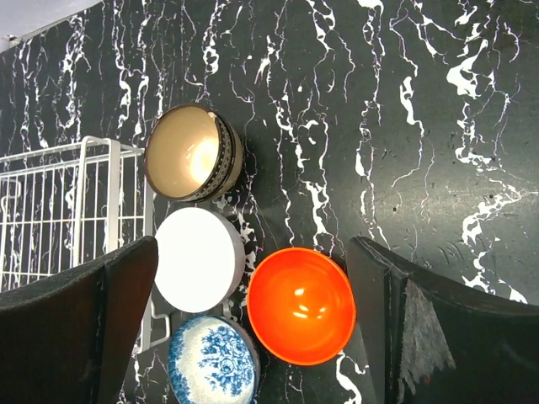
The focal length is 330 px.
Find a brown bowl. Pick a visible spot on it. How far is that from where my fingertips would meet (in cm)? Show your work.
Where the fingertips would meet: pixel (252, 242), depth ~ 14.9 cm
Brown bowl: pixel (194, 155), depth ~ 40.9 cm
Ahead = object depth - fingertip depth = 40.9 - 14.9 = 26.0 cm
Right of the fingertips ~ -8.6 cm
Down from the fingertips ~ -7.8 cm
Total distance = sqrt(ahead**2 + right**2 + down**2) = sqrt(26.0**2 + (-8.6)**2 + (-7.8)**2) = 28.5 cm
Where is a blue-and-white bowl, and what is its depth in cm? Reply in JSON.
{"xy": [214, 364], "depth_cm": 40.7}
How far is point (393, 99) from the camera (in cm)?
35.2
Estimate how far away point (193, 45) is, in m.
0.48
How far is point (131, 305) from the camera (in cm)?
12.5
